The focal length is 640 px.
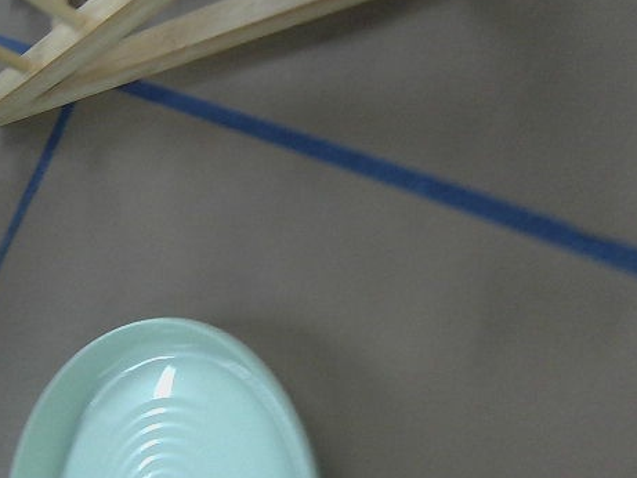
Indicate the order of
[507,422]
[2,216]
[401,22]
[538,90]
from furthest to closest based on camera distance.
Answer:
[2,216]
[401,22]
[538,90]
[507,422]

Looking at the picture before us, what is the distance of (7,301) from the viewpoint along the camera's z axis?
378 mm

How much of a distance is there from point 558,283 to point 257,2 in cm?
19.6

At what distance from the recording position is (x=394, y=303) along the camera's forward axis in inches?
11.14

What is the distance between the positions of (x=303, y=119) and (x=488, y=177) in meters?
0.095

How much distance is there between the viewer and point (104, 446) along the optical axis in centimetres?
31.5

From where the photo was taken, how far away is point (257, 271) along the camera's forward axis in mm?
314

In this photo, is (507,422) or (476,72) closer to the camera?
(507,422)

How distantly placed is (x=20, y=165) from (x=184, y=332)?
18.7 centimetres

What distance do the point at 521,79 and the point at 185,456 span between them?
225 mm

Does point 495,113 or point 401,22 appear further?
point 401,22

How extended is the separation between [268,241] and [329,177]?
0.141 ft

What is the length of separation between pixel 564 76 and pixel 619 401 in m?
0.131

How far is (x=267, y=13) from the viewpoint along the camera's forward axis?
321 millimetres

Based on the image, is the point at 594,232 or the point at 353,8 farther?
the point at 353,8

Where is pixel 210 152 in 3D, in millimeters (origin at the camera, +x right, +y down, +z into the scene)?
(-57, -46, 338)

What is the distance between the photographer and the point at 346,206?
0.987ft

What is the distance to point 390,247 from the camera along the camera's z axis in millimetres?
289

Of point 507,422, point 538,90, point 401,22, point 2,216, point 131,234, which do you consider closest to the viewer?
point 507,422

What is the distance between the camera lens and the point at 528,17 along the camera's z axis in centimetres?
28.4

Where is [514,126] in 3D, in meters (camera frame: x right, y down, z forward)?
(0.082, -0.047, 0.277)

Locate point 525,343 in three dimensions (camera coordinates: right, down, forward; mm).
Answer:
(81, 41, 257)

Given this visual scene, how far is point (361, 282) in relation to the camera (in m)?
0.291
